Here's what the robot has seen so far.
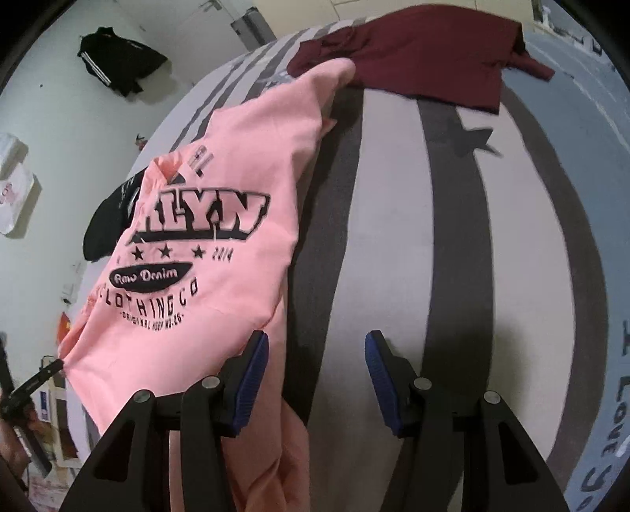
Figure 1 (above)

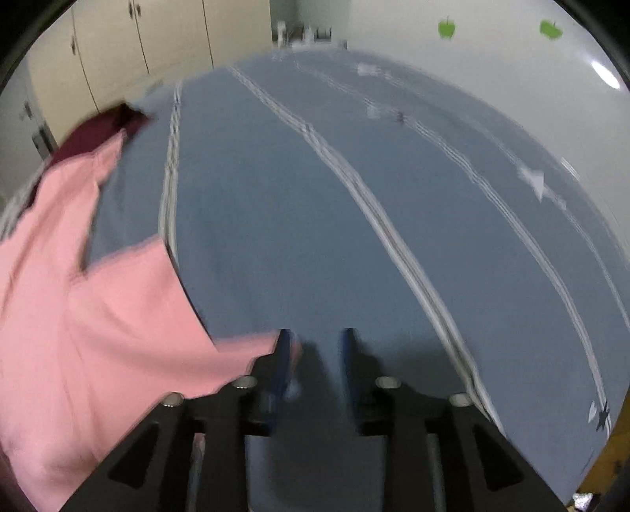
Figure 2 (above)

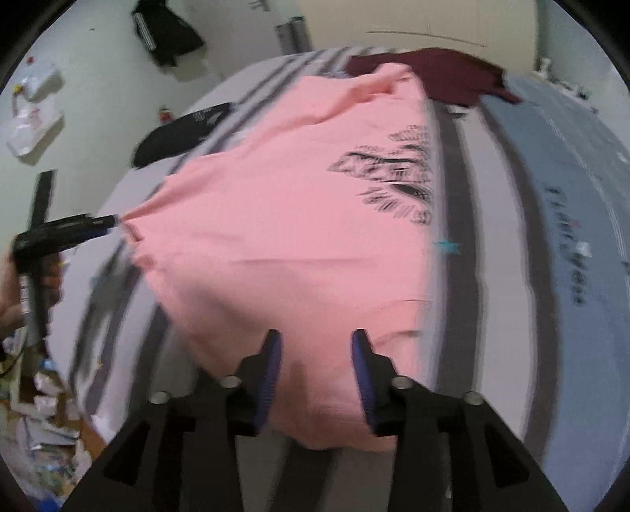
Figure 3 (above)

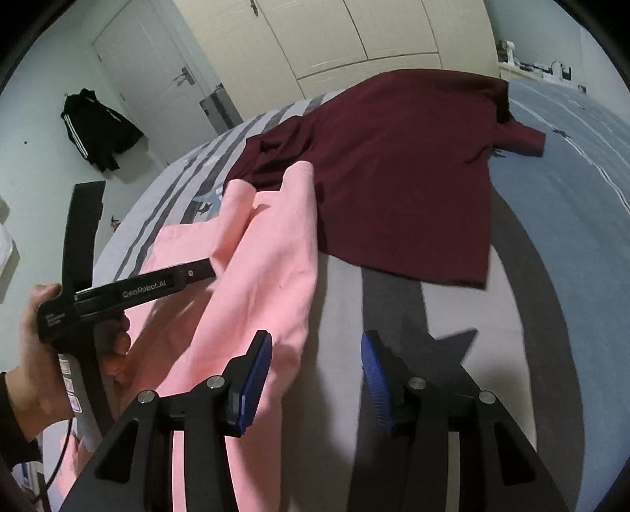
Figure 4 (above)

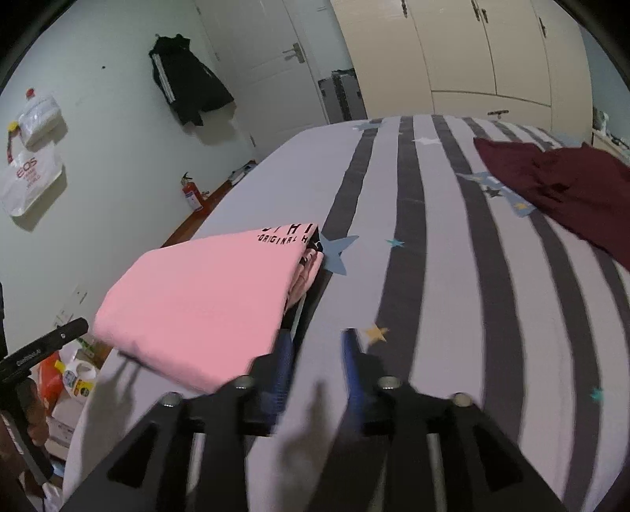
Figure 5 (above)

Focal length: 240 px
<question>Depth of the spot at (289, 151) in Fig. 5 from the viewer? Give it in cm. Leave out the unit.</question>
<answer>63.5</answer>
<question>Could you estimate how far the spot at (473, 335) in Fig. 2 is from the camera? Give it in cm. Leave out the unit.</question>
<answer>14.2</answer>
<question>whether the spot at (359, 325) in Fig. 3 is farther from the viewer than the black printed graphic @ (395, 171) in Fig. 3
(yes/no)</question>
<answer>No.</answer>
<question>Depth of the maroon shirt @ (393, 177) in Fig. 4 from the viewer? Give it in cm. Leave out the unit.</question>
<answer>19.1</answer>
